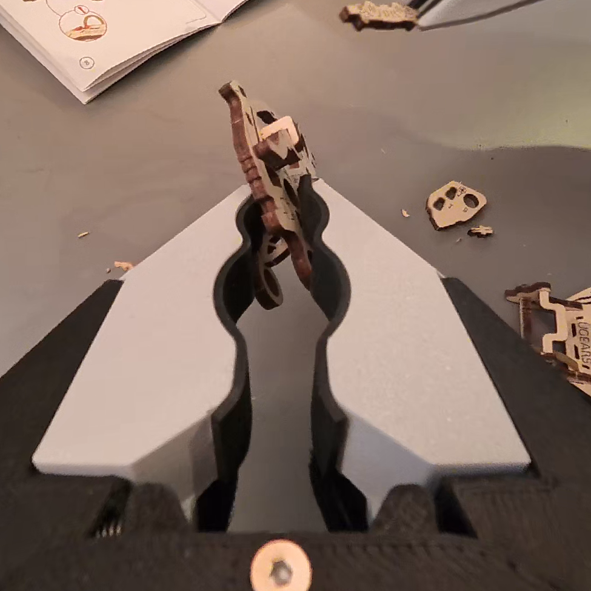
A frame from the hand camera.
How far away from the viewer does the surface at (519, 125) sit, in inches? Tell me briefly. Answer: The camera is separated from the surface at (519, 125) by 10 in.
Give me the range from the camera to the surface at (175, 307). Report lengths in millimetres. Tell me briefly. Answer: Along the camera's viewing axis, the surface at (175, 307) is 88 mm out.
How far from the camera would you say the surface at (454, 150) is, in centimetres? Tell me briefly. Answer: From the viewpoint of this photo, the surface at (454, 150) is 25 cm away.
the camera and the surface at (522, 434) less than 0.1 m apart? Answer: Yes.
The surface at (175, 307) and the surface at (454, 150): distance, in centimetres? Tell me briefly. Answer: Between the surface at (175, 307) and the surface at (454, 150), the distance is 21 cm.
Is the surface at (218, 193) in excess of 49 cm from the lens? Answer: No.
